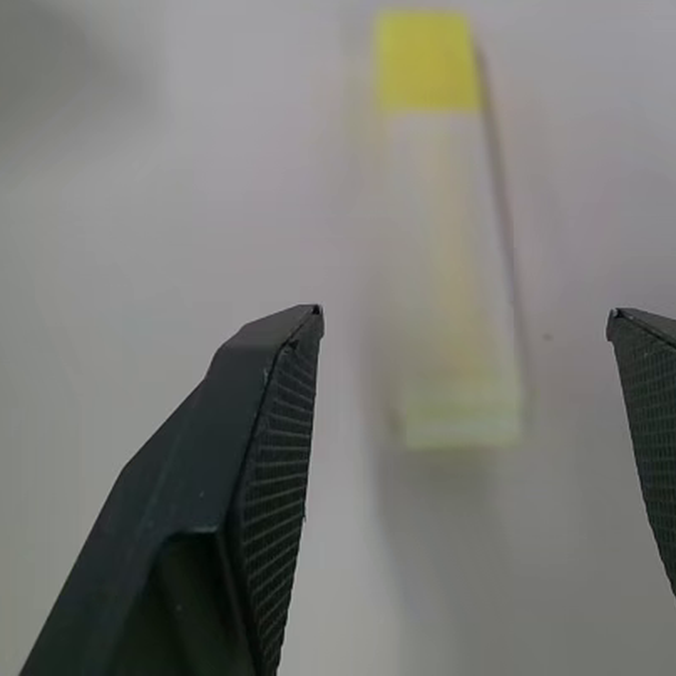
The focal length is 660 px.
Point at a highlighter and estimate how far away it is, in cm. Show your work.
Pixel: (447, 233)
Edges: (393, 232), (508, 224)
Apparent size = √((508 - 393)² + (232 - 224)²) = 115 px
True size ≈ 2.8 cm
Distance from the camera = focal length × true size / apparent size = 660 × 2.8 / 115 = 16.1 cm
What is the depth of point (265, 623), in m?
0.066
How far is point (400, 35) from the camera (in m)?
0.185
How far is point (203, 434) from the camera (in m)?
0.066
